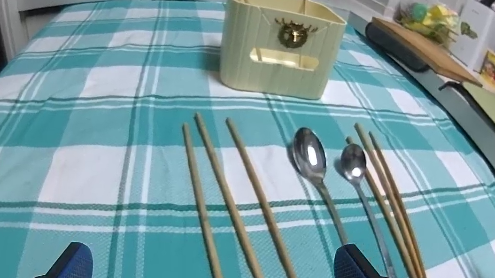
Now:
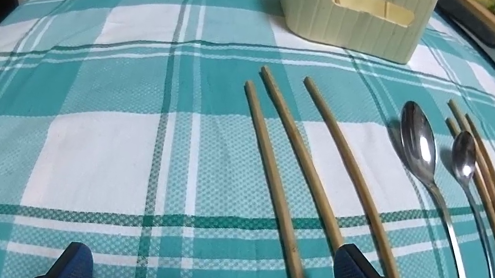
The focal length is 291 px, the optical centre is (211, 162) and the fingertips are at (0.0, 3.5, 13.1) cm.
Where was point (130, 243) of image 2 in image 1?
[108, 219]
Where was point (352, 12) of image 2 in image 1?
[267, 65]
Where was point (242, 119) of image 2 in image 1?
[179, 148]
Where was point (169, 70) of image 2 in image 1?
[132, 117]
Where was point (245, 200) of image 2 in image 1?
[178, 194]
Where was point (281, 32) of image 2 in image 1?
[215, 84]
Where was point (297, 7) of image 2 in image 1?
[226, 65]
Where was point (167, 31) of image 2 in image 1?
[131, 88]
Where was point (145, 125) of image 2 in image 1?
[116, 153]
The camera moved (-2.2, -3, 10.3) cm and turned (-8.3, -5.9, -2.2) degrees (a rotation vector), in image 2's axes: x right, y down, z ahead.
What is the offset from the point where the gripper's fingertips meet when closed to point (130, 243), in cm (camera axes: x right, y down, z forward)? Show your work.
Match in image 1: (108, 219)
Lens distortion: small
Without the rotation = (108, 219) rotated by (8.3, 5.9, 2.2) degrees = (141, 172)
Disparity in y = 172 - 243 = -71 px
Pixels from centre = 172 - 162 = 10 px
Depth = (focal length * move down - pixels from centre * move ahead) / disparity = (291 * (-3) - 10 * 10.3) / (-71) = (-873 - 103) / (-71) = -976 / (-71) = 13.7 cm
Right of the camera ≈ -4.0 cm
Down from the camera ≈ 4.0 cm
Offset = (right, down, depth) - fingertips = (-4.0, 4.0, 13.7) - (0.0, 3.5, 13.1) = (-4.0, 0.5, 0.6) cm
Would the fingertips close on that exact spot? maybe
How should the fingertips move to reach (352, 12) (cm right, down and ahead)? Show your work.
Match in image 1: (267, 65)
Lens distortion: too large to triangulate
Estimated depth ≈ 23.4 cm
Right of the camera ≈ 13.9 cm
Down from the camera ≈ -14.8 cm
Offset = (right, down, depth) - fingertips = (13.9, -14.8, 23.4) - (0.0, 3.5, 13.1) = (13.9, -18.3, 10.3) cm
Would the fingertips close on that exact spot? no
